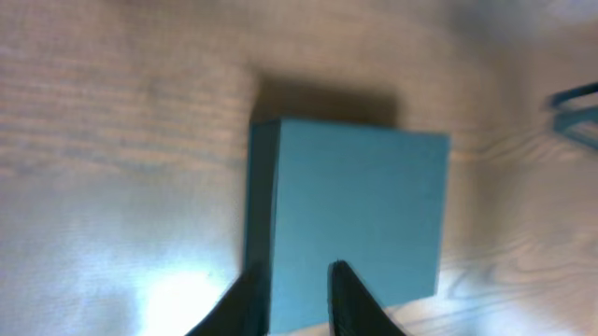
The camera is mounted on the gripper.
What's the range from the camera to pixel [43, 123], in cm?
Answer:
23.8cm.
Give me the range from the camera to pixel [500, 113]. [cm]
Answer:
The depth is 50.8cm.
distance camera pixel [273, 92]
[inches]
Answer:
I'd say 12.7in.
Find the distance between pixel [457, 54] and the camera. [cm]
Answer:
It's 44.8cm away.
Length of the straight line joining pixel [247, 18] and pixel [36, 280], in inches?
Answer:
It comes to 11.7in.
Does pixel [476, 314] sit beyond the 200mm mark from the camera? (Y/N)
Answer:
Y
